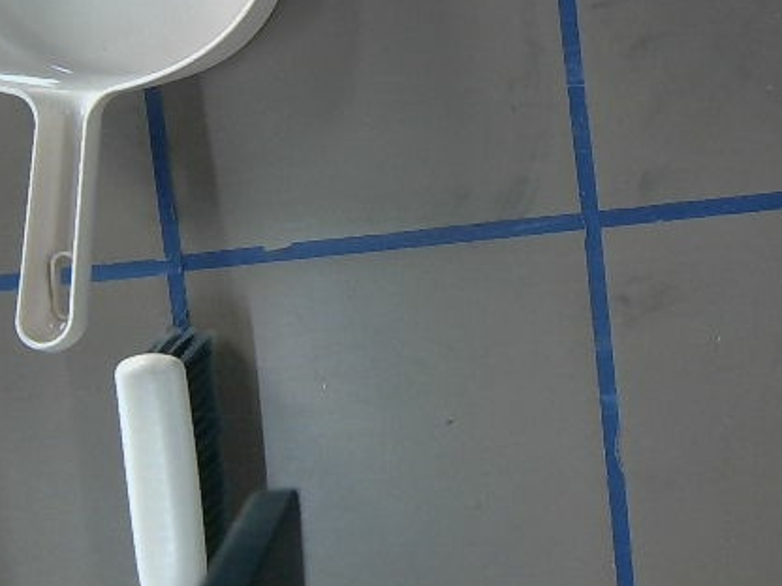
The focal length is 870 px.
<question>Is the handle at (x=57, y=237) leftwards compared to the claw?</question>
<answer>Yes</answer>
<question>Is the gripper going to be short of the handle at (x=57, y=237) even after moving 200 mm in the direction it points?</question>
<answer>Yes</answer>
